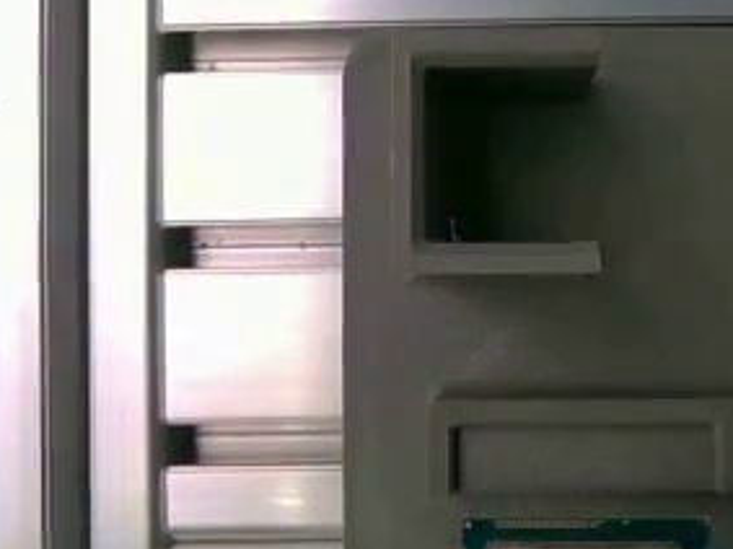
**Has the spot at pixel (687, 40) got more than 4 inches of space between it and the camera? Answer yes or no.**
yes

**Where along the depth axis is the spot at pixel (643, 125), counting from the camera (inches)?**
7.7 inches

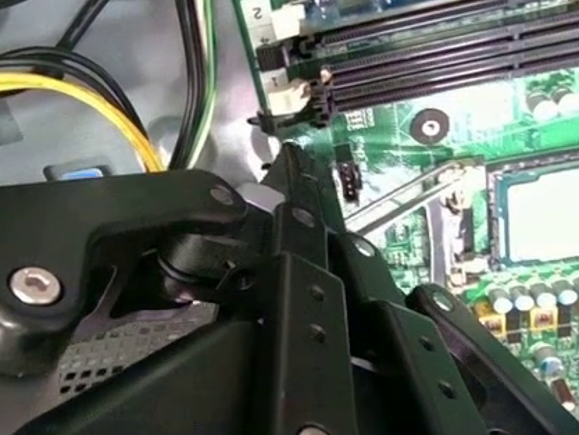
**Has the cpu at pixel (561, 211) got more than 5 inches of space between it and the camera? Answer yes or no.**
yes

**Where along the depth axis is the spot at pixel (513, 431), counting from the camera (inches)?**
4.1 inches

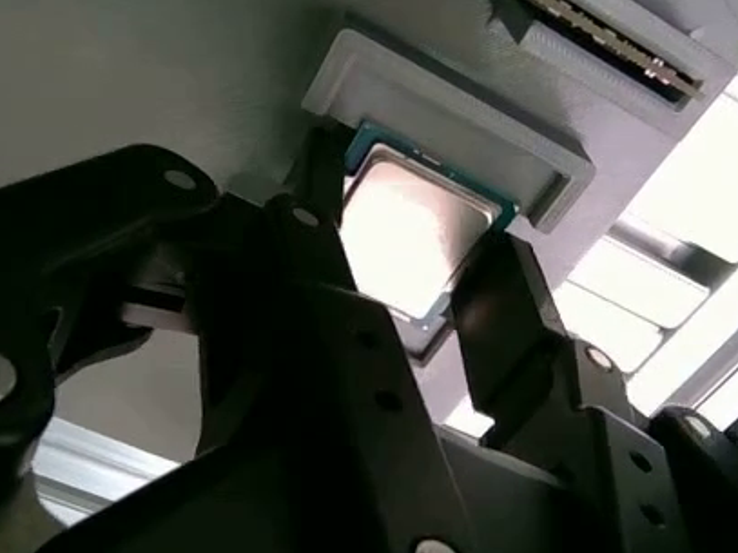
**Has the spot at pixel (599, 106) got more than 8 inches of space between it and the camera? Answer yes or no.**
no

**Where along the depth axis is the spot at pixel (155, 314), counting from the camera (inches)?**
4.4 inches

